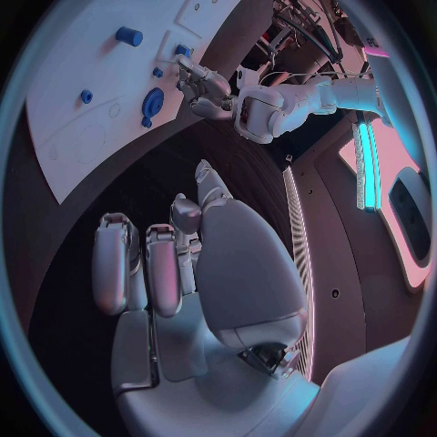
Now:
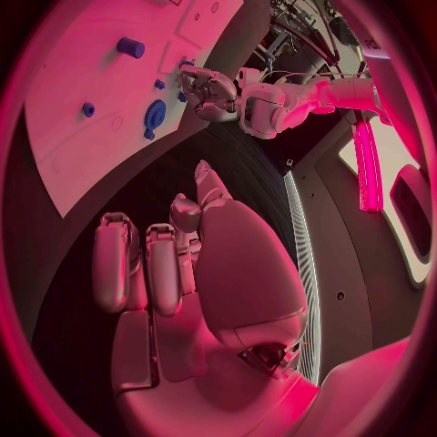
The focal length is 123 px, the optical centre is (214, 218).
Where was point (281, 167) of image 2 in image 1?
[281, 161]
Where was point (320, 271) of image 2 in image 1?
[316, 268]
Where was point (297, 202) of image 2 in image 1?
[295, 198]
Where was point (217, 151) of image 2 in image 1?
[216, 143]
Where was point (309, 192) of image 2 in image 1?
[307, 188]
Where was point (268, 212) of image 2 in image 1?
[265, 206]
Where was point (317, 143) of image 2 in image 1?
[317, 140]
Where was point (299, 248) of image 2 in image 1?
[295, 243]
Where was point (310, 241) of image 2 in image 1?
[307, 238]
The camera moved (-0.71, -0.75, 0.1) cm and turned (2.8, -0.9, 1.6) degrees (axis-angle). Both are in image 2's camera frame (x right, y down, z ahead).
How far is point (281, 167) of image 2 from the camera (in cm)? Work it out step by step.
Same point in image 1: (281, 161)
Lens distortion: too large to triangulate
Depth ≈ 273.1 cm
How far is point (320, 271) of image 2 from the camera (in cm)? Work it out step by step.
Same point in image 1: (316, 268)
Lens distortion: too large to triangulate
Depth ≈ 106.7 cm
